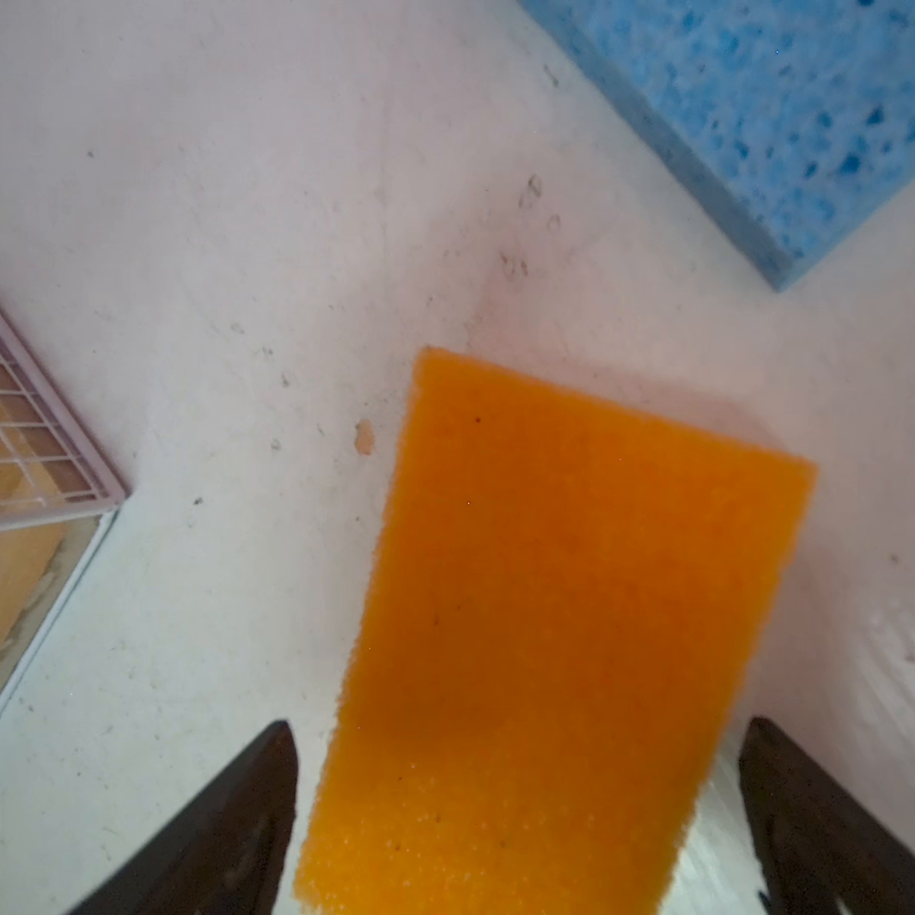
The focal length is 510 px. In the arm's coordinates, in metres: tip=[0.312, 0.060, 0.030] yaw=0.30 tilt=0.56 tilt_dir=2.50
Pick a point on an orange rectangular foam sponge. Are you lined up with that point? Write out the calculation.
Orange rectangular foam sponge: pixel (588, 541)
Where the gripper would land: (505, 748)
Error right in the picture ≈ 0.016 m
Error up in the picture ≈ 0.038 m
Picture right, in the arm's axes = (cos(yaw), sin(yaw)) = (cos(0.30), sin(0.30)) = (0.955, 0.296)
Picture up, in the arm's axes = (-sin(yaw), cos(yaw)) = (-0.296, 0.955)
Move = error right × picture right + error up × picture up = 0.016 × (0.955, 0.296) + 0.038 × (-0.296, 0.955) = (0.004, 0.041) m
New position = tip + move = (0.312, 0.060) + (0.004, 0.041) = (0.316, 0.101) m
Length of the move = √(0.004² + 0.041²) = 0.041 m
Lined up (within 0.02 m)? 0.041 ≥ 0.02, so no
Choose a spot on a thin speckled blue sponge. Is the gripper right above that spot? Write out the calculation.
Thin speckled blue sponge: pixel (791, 103)
Where the gripper would land: (505, 748)
Error right in the picture ≈ 0.046 m
Error up in the picture ≈ 0.101 m
Picture right, in the arm's axes = (cos(yaw), sin(yaw)) = (cos(0.30), sin(0.30)) = (0.955, 0.296)
Picture up, in the arm's axes = (-sin(yaw), cos(yaw)) = (-0.296, 0.955)
Move = error right × picture right + error up × picture up = 0.046 × (0.955, 0.296) + 0.101 × (-0.296, 0.955) = (0.014, 0.110) m
New position = tip + move = (0.312, 0.060) + (0.014, 0.110) = (0.326, 0.170) m
Length of the move = √(0.014² + 0.110²) = 0.111 m
Lined up (within 0.02 m)? 0.111 ≥ 0.02, so no
